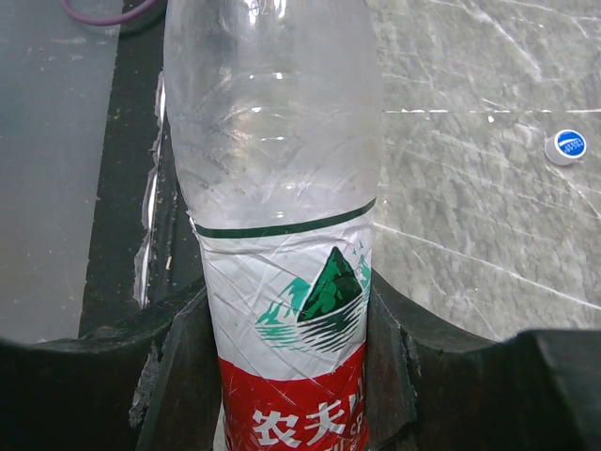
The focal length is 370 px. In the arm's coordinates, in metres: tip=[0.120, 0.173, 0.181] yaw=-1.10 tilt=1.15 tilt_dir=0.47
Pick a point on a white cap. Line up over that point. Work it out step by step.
White cap: pixel (564, 147)
Spot straight below the gripper: (294, 269)
Error right in the image ~ 0.238 m
Error up in the image ~ 0.133 m
Image right, in the arm's axes = (cos(yaw), sin(yaw)) = (cos(-1.10), sin(-1.10)) = (0.454, -0.891)
Image up, in the arm's axes = (-sin(yaw), cos(yaw)) = (0.891, 0.454)
Move = error right * image right + error up * image up = 0.238 * (0.454, -0.891) + 0.133 * (0.891, 0.454) = (0.227, -0.152) m
Target = tip + move = (0.120, 0.173) + (0.227, -0.152) = (0.347, 0.021) m
Length of the move = sqrt(0.227**2 + (-0.152)**2) = 0.273 m
Lined up to begin with (within 0.02 m)? 0.273 >= 0.02, so no
